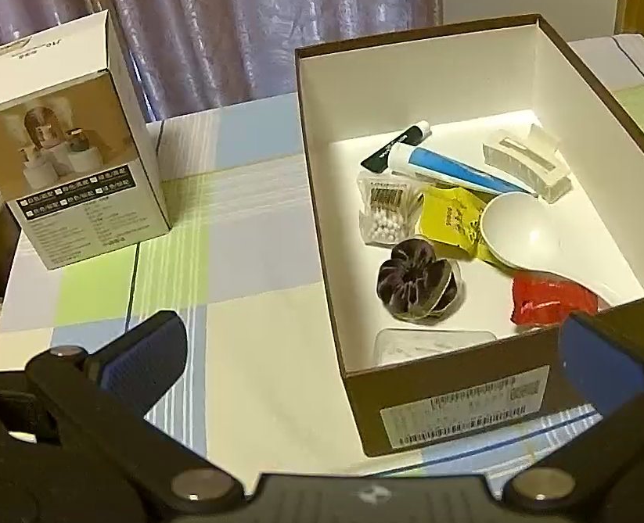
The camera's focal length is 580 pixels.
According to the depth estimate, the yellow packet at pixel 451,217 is 45.5 centimeters from the camera.
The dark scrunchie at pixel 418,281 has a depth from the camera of 41.5 centimeters.
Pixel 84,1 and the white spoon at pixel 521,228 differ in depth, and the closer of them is the white spoon at pixel 521,228.
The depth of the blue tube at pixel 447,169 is 49.8 centimeters.
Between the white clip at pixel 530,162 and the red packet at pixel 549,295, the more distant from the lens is the white clip.
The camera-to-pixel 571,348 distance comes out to 12.7 centimeters.
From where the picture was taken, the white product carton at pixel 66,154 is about 43.6 centimeters away.
